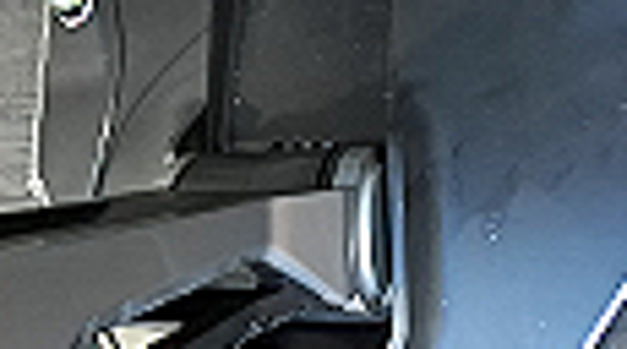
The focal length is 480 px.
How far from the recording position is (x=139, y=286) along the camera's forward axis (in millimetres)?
171

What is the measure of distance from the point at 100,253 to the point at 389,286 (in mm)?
264

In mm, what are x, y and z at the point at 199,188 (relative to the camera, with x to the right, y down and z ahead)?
(-88, 10, 376)

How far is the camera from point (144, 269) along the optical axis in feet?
0.570

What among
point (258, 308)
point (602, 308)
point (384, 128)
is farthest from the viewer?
point (384, 128)

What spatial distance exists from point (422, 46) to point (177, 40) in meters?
0.259

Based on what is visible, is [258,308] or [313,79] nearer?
[258,308]

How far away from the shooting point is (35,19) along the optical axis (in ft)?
3.049

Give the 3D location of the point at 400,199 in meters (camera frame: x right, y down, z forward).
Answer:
(0.068, 0.019, 0.369)

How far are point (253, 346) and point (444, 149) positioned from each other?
240 mm

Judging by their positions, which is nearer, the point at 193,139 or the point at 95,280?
the point at 95,280

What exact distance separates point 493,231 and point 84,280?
0.311 m

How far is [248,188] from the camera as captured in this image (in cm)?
35.9

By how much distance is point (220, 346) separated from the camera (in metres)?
0.233

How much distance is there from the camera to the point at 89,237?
157mm

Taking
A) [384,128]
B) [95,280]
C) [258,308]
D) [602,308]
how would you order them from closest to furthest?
[95,280], [258,308], [602,308], [384,128]

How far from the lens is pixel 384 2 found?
1.501 feet

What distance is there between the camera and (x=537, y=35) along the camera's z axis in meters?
0.371

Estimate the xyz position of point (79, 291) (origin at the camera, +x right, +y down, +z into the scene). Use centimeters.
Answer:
(-7.1, 3.5, 14.9)

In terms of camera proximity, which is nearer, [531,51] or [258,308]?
[258,308]

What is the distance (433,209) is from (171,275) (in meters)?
0.259

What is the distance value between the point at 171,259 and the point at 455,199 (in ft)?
0.868

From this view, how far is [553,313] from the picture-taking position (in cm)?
35.8
